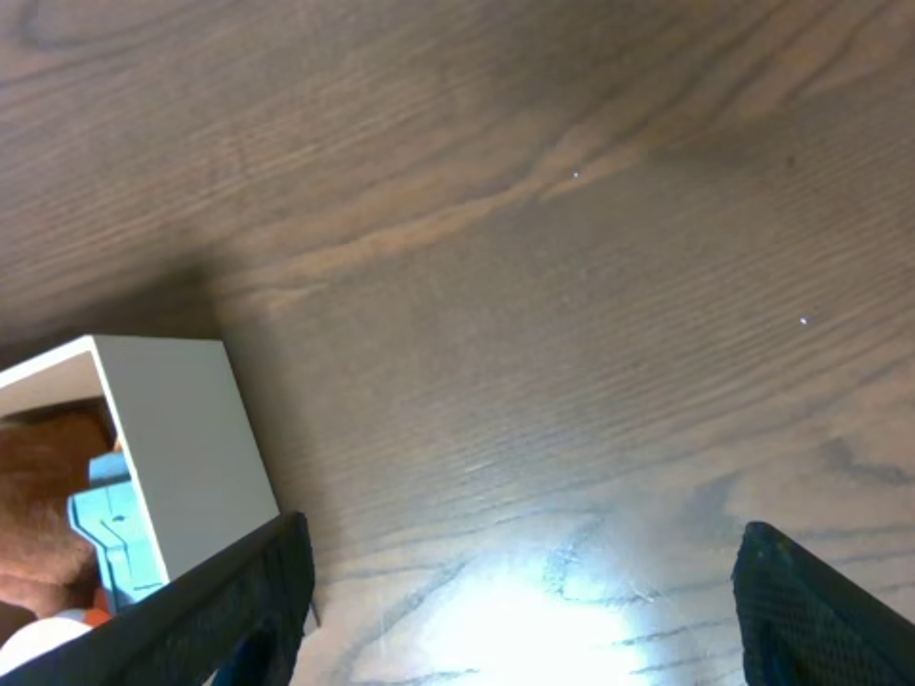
Operator: What's the distance from the claw tips to the brown plush (cm)? Digits only.
Robot: 34.4
